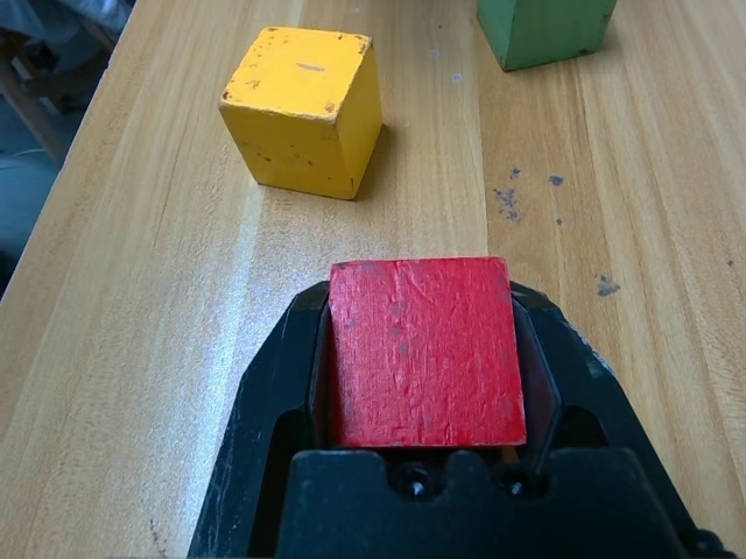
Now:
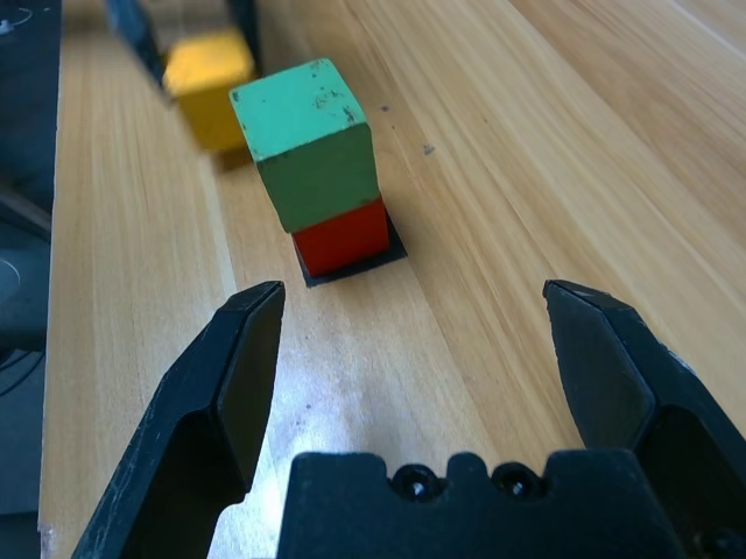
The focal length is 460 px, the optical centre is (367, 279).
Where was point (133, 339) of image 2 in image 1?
[51, 451]
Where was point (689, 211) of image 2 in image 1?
out of view
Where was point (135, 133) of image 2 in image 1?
[192, 103]
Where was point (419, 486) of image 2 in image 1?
on the gripper
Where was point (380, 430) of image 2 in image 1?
out of view
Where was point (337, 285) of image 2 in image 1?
hidden
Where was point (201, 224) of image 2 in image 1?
[214, 287]
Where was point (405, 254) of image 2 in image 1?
hidden
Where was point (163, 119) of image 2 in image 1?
hidden
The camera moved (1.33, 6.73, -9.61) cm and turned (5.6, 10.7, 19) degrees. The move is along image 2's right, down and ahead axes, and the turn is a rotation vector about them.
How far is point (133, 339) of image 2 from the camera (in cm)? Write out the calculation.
Match in image 1: (51, 451)
Lens distortion: small
Corrected for the turn = (51, 451) rotated by (-5.6, -10.7, -19) degrees = (-15, 669)
Shift in y = 669 - 339 = 330 px
Pixels from centre = 669 - 279 = 390 px
Depth = (focal length · move down - pixels from centre · move ahead) / shift = (460 · 6.73 - 390 · (-9.61)) / 330 = (3095.8 - (-3747.9)) / 330 = 6843.7 / 330 = 20.7 cm
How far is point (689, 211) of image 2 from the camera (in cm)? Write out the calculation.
Match in image 1: out of view, so can't triangulate
Depth ≈ 21.2 cm
